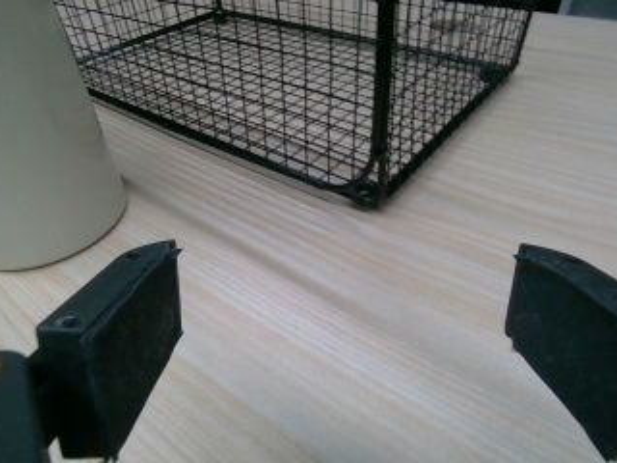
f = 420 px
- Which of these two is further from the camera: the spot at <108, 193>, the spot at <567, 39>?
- the spot at <567, 39>
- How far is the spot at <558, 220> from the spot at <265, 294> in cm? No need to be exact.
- roughly 14 centimeters
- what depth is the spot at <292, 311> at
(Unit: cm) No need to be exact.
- roughly 16 centimeters
